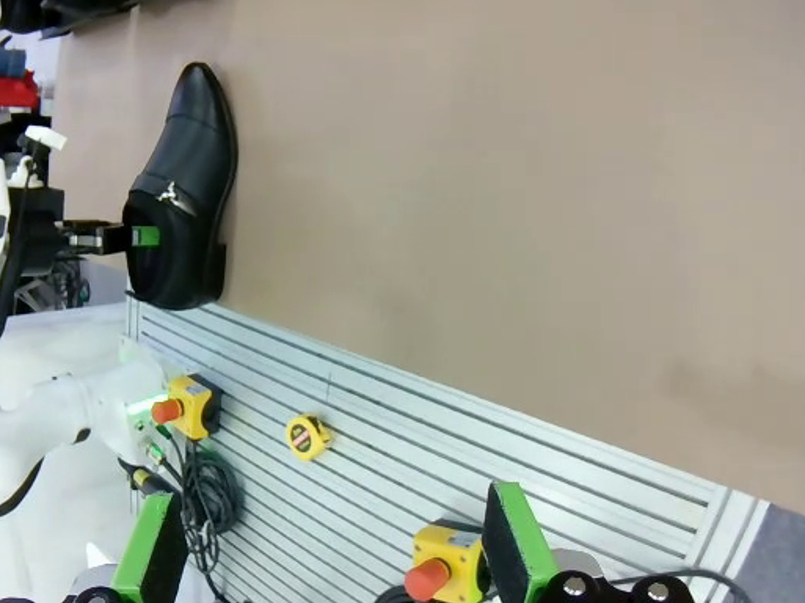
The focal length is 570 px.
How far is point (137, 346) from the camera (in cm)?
103.8
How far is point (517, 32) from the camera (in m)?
0.364
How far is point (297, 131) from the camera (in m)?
0.523
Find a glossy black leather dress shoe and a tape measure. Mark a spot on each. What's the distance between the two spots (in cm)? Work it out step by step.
Glossy black leather dress shoe: at (184, 186), depth ≈ 56.1 cm
Tape measure: at (309, 437), depth ≈ 74.4 cm
Gap in the image plane ≈ 31.4 cm
Depth gap = 74.4 − 56.1 = 18.3 cm
Total distance = √(gap in the image plane² + depth gap²) = √(31.4² + 18.3²) = 36.3 cm
